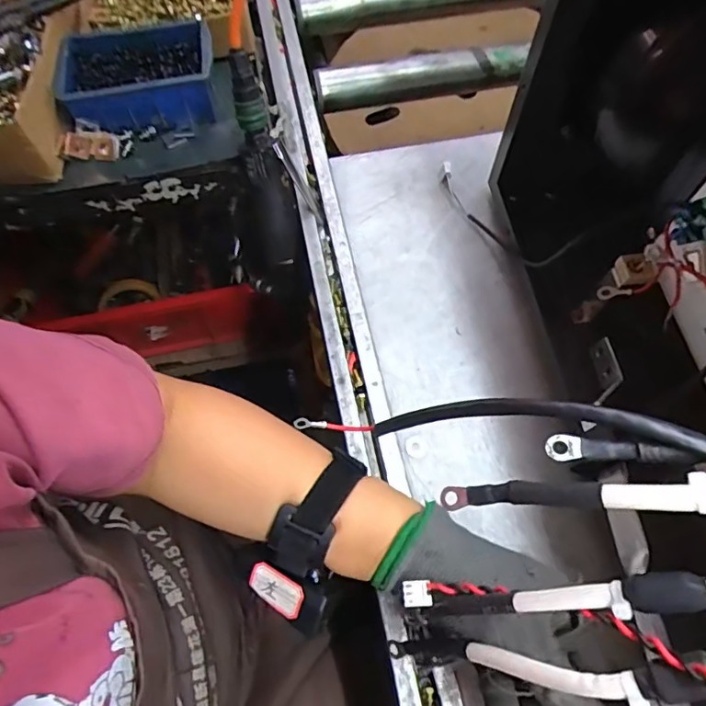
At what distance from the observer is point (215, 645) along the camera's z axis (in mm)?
442

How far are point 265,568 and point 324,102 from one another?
517mm

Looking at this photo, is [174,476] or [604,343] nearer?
[174,476]

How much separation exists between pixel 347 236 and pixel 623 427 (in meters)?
0.335

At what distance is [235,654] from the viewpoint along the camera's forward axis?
44.3 cm

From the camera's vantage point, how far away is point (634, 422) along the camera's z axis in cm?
21.7

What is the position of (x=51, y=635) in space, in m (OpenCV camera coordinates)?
(-0.106, 0.100, 0.188)

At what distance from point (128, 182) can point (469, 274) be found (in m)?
0.324

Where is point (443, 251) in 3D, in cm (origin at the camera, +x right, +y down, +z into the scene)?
(8.3, -9.4, 49.2)

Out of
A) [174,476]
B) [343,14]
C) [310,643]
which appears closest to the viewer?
[174,476]

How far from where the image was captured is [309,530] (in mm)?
304

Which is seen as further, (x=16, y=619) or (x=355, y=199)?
(x=355, y=199)

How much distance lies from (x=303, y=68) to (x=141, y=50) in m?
0.171

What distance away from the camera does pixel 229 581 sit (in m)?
0.448

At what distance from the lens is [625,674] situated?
210 millimetres

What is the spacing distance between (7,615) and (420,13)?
760mm

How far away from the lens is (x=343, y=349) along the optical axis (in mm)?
447

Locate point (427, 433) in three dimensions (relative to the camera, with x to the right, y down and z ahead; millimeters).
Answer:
(58, 63, 418)

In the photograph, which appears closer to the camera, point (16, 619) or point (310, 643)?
point (16, 619)

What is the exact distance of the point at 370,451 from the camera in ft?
1.425

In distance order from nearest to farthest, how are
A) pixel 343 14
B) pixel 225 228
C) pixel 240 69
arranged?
1. pixel 240 69
2. pixel 343 14
3. pixel 225 228

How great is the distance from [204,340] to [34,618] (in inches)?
26.88

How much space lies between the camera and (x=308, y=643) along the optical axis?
18.78 inches
